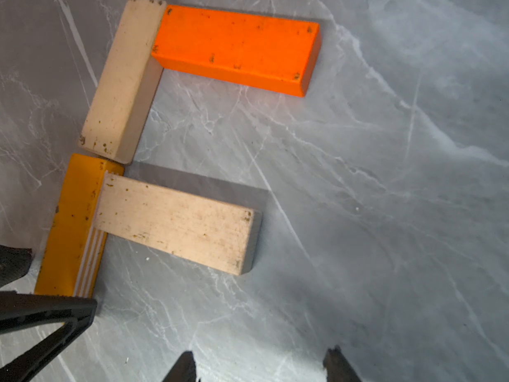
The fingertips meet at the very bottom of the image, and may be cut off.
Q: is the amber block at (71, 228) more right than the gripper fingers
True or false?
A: False.
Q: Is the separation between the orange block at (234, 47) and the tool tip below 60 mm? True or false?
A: False.
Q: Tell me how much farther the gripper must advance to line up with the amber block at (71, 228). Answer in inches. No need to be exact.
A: Approx. 3 in.
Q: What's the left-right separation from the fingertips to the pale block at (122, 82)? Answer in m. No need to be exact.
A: Left: 0.08 m.
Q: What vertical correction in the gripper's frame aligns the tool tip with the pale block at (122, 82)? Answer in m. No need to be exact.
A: Up: 0.08 m.
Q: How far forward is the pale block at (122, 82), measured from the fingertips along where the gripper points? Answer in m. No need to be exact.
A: Approx. 0.11 m.
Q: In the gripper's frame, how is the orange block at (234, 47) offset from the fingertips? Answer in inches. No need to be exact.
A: Left: 1 in, up: 4 in and forward: 4 in.
